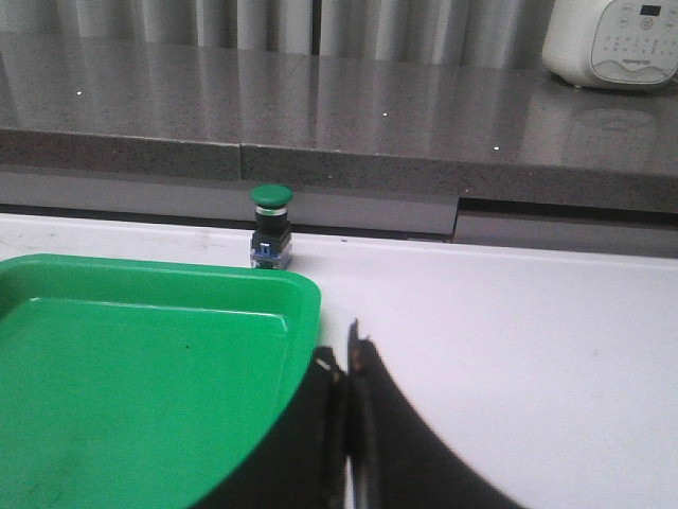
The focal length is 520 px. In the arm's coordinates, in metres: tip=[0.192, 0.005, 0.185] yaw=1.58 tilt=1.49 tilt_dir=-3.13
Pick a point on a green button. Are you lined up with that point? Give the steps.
Green button: pixel (272, 225)
Going straight down, the gripper lands: below the picture
Error right in the picture ≈ -0.061 m
Error up in the picture ≈ 0.334 m
Picture right, in the arm's axes = (cos(yaw), sin(yaw)) = (cos(1.58), sin(1.58)) = (-0.009, 1.000)
Picture up, in the arm's axes = (-sin(yaw), cos(yaw)) = (-1.000, -0.009)
Move = error right × picture right + error up × picture up = -0.061 × (-0.009, 1.000) + 0.334 × (-1.000, -0.009) = (-0.333, -0.064) m
New position = tip + move = (0.192, 0.005) + (-0.333, -0.064) = (-0.141, -0.059) m
Distance to move = √((-0.333)² + (-0.064)²) = 0.339 m
Lined up (within 0.02 m)? 0.339 ≥ 0.02, so no
